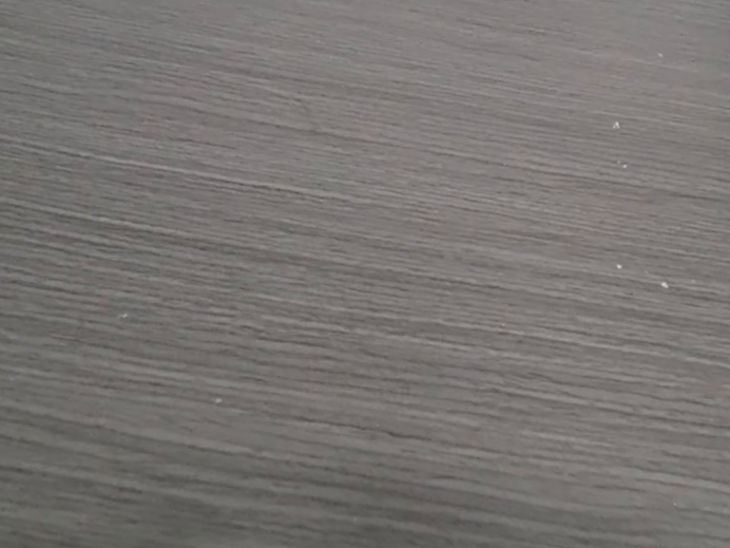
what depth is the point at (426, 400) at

0.186 m.

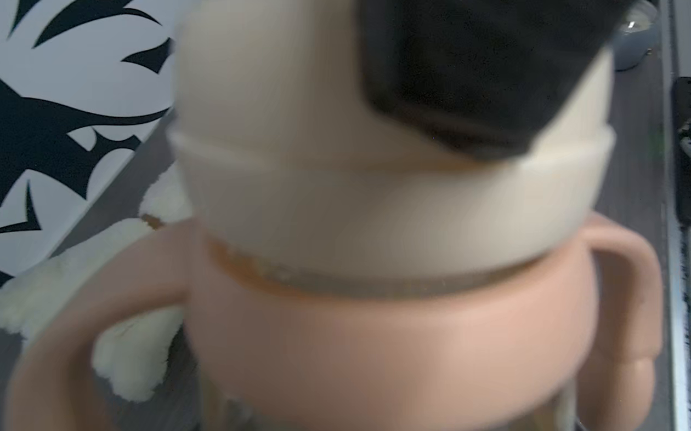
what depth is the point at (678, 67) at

0.435 m.

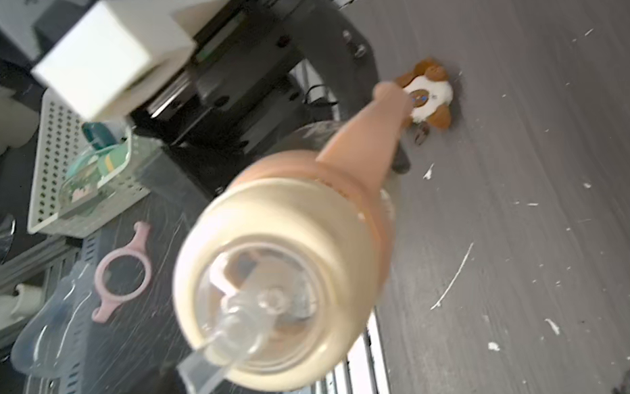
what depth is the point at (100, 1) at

0.136 m.

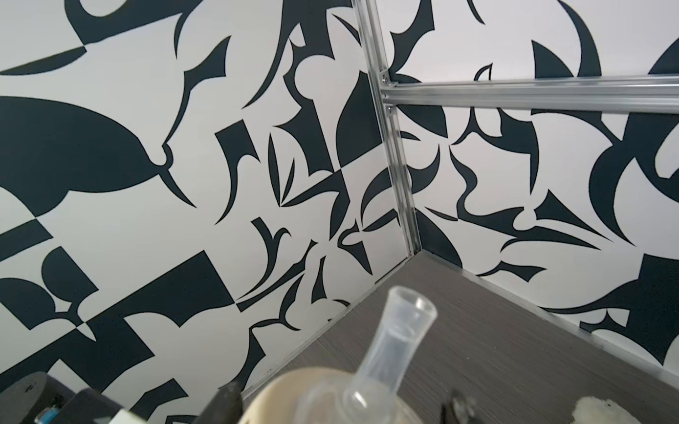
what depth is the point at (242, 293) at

0.688 m.

